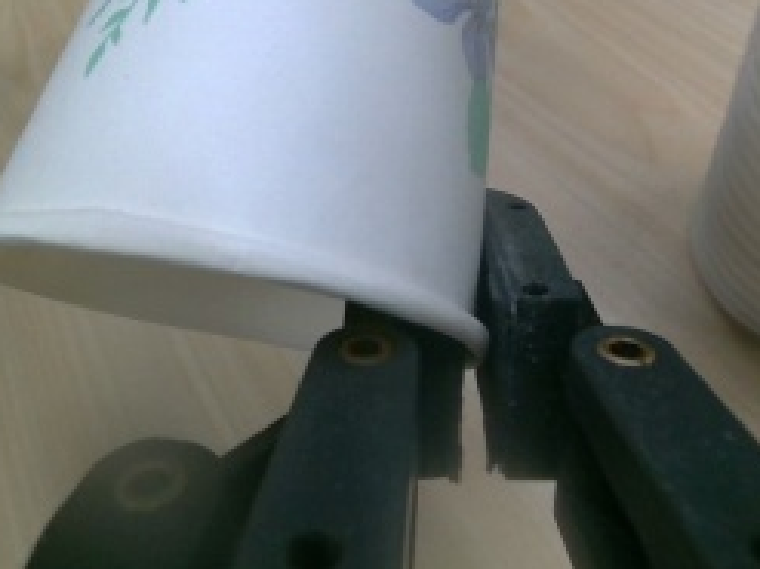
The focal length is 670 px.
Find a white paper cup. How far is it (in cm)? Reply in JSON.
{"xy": [241, 186], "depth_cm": 7.0}
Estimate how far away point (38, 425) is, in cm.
19.0
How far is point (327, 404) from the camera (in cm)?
6.3
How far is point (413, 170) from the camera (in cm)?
8.0
